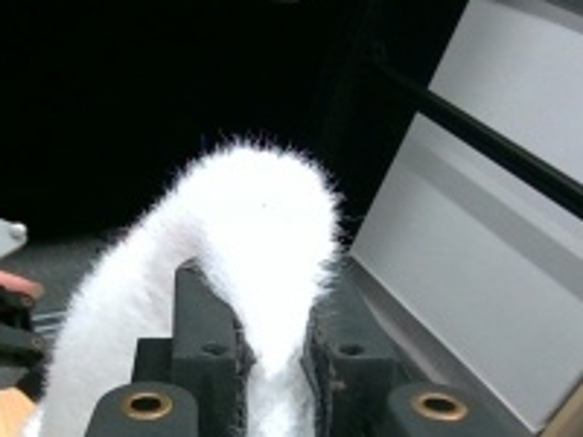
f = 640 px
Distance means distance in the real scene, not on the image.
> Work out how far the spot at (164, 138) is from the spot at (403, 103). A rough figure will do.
~0.6 m
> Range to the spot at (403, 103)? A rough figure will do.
~1.4 m
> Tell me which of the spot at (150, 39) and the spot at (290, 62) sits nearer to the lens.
The spot at (150, 39)
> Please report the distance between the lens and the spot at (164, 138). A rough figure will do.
~1.6 m
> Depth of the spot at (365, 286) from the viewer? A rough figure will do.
~1.9 m
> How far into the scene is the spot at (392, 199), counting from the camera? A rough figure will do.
~1.8 m
